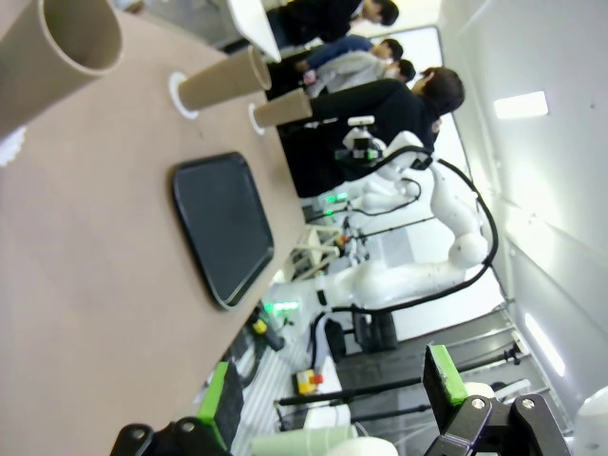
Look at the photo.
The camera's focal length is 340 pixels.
How far back is the point at x=478, y=106 relative to the point at x=394, y=427, as seen by the camera?
A: 605 mm B: 278 mm C: 1317 mm

A: 605 mm

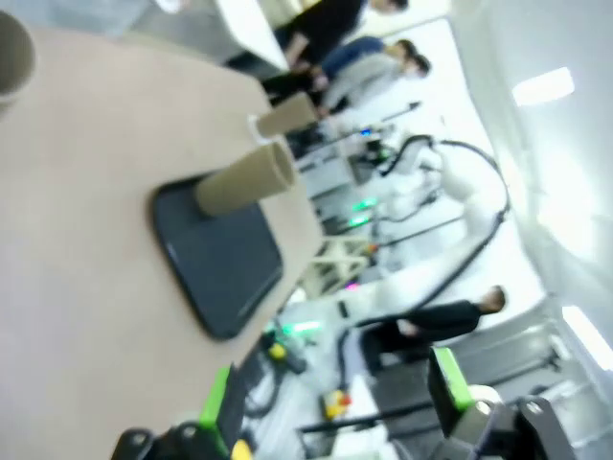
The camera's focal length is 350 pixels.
How far back is the point at x=316, y=175 relative to the point at x=504, y=436, as seen by the camera?
A: 1455 mm B: 2876 mm

B: 2876 mm

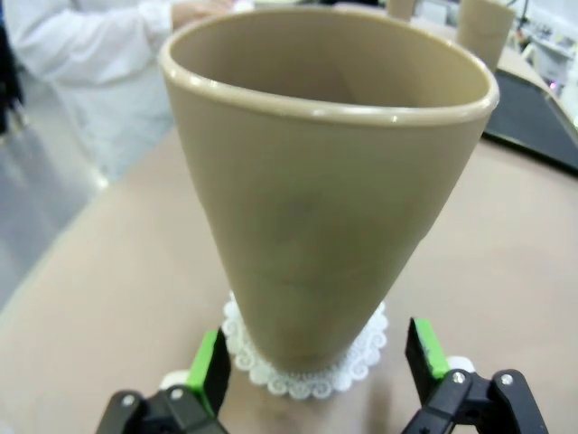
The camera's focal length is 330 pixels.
How far back is the point at x=68, y=320 relative to the point at x=265, y=414, as seen by the camera?
A: 74 mm B: 46 mm C: 28 mm D: 17 mm

C: 28 mm

